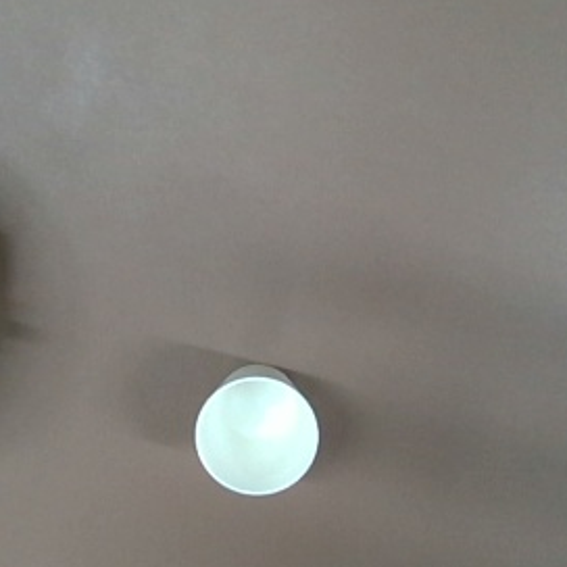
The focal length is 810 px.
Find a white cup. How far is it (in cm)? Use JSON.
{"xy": [257, 428], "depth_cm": 51.1}
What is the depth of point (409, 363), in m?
0.580
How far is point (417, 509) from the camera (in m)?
0.598
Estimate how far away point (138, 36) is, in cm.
54.6
